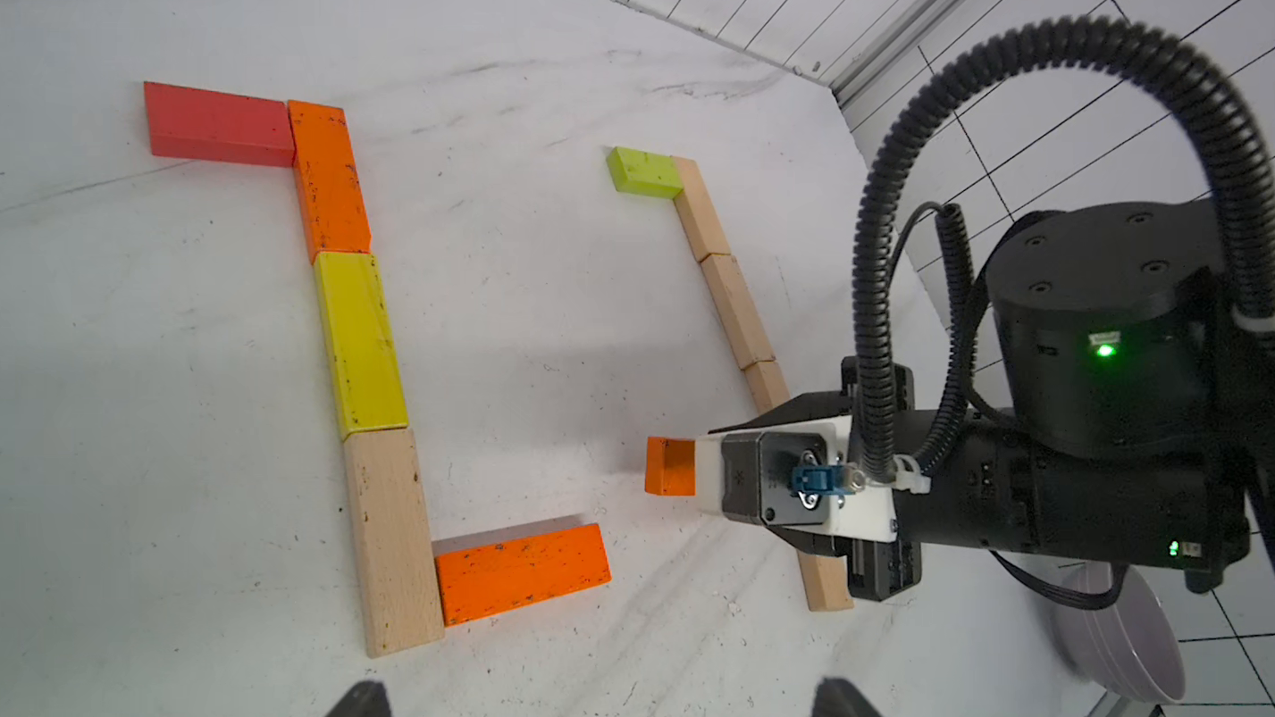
> Quick one: is the plain wooden block @ (382, 472) under 0.6 in wide? Answer yes or no.
No
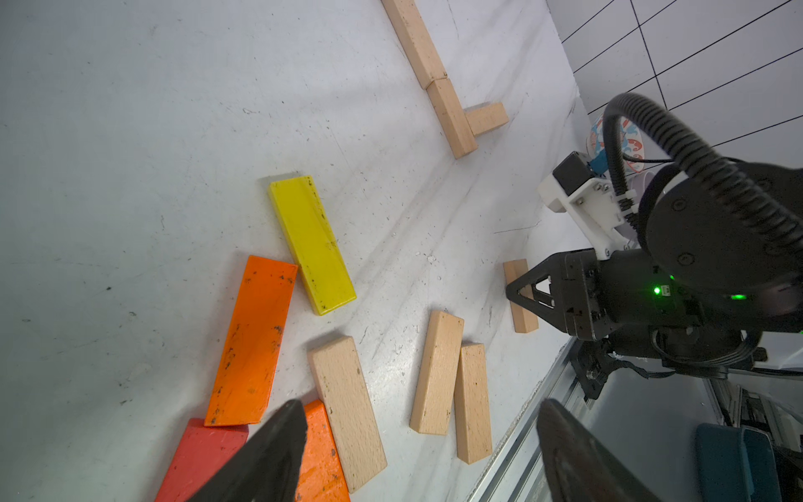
> Quick one: is the yellow block @ (294, 194) under 0.77 in wide? Answer yes or no.
No
